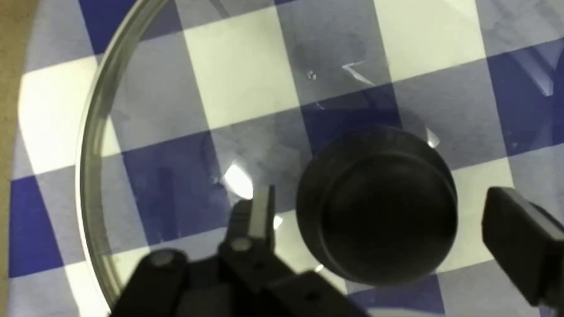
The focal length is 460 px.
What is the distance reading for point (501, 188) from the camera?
155 millimetres

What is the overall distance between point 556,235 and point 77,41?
19.4cm

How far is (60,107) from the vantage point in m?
0.206

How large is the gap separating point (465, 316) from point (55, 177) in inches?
7.68

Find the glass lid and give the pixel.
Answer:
(343, 74)

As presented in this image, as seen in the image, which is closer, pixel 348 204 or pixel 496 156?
pixel 348 204

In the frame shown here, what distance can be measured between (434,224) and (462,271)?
0.073 m

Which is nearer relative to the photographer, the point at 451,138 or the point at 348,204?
the point at 348,204

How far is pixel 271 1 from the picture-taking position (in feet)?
0.645

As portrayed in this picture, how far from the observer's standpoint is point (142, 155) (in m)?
0.207

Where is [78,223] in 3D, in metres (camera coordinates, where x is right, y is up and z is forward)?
(-0.092, -0.029, 0.211)

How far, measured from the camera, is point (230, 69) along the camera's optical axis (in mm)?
201

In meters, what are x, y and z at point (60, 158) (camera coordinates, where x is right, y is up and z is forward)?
(-0.098, 0.000, 0.208)

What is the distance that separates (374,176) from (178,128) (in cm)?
9.7

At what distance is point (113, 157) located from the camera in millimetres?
207

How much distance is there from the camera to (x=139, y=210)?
210 millimetres

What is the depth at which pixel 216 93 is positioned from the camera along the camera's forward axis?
0.202 metres
